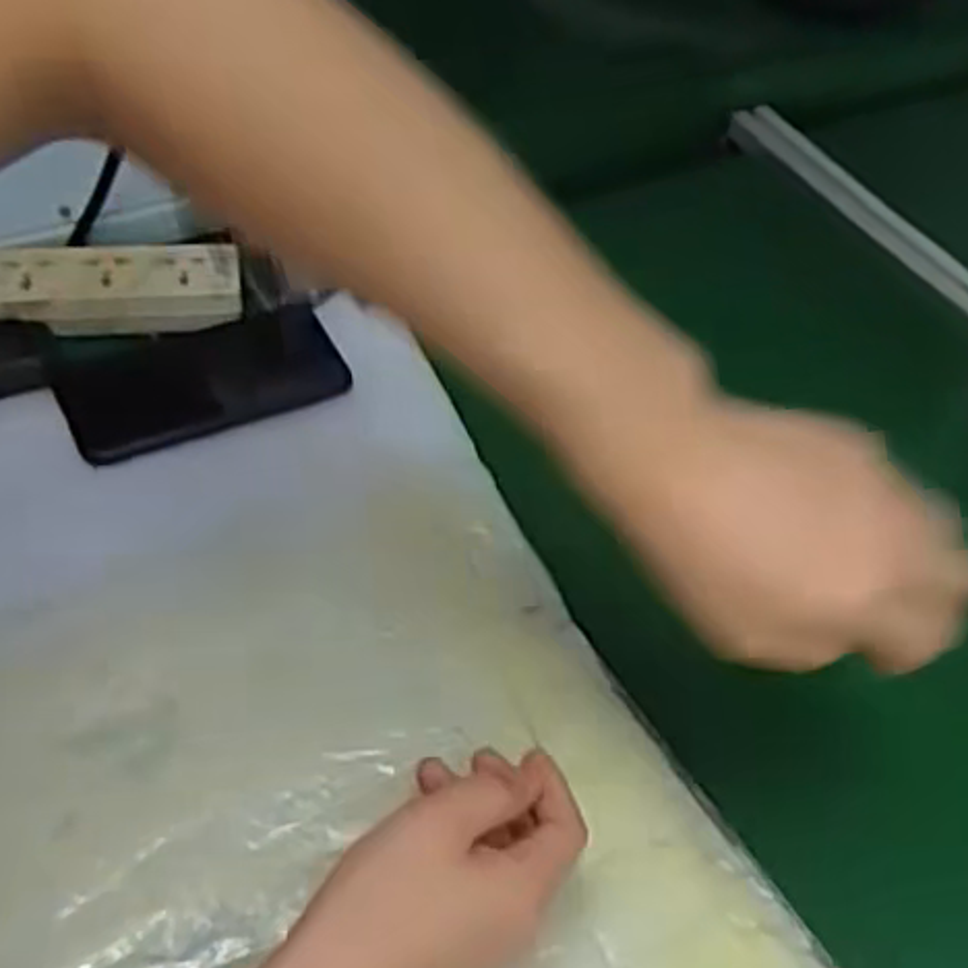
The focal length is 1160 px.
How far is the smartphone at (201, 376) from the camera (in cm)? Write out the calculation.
Edge pixels: (64, 418), (332, 341)
Physical span across the line of sight ~ 16.2 cm
Span in pixels = sqrt((332 - 64)**2 + (418 - 341)**2) = 279 px
Distance = focal length * physical span / span in pixels = 1160 * 16.2 / 279 = 67.4 cm
